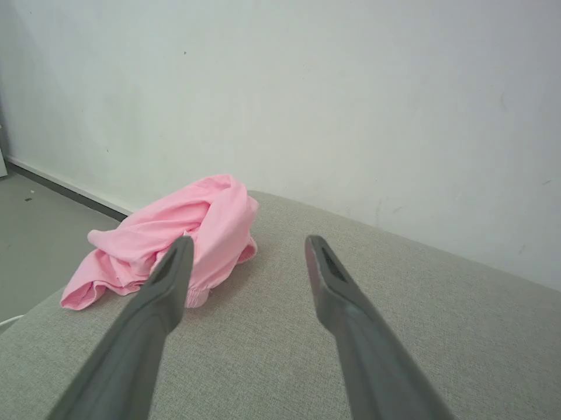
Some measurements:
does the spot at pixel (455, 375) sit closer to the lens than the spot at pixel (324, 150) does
Yep
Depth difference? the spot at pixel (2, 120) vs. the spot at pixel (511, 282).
~751 millimeters
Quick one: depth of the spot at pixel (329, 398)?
~216 millimeters
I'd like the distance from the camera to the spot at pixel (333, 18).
~507 millimeters
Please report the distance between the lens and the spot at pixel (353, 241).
~399 millimeters
